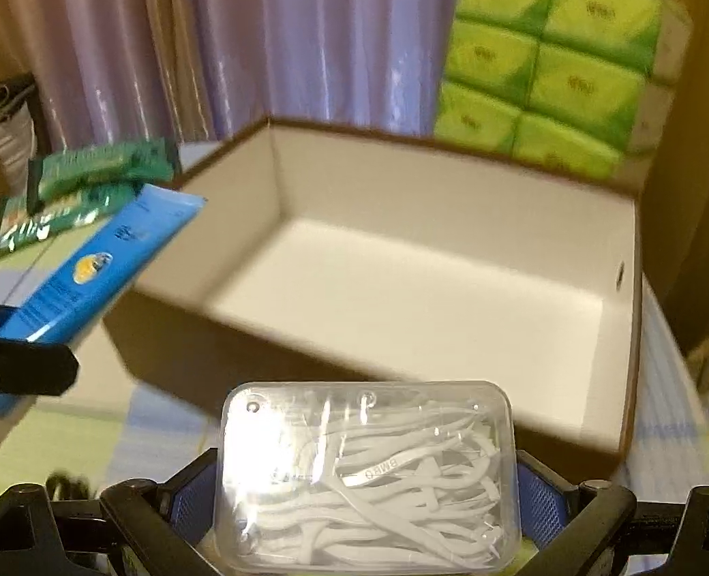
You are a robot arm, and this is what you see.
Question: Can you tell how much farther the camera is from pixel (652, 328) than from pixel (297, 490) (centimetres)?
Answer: 27.9 cm

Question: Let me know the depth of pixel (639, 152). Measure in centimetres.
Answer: 45.3 cm

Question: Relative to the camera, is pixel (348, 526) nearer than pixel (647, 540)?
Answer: no

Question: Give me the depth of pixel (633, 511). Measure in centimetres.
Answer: 7.4 cm

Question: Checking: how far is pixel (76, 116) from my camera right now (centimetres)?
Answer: 142.5 cm

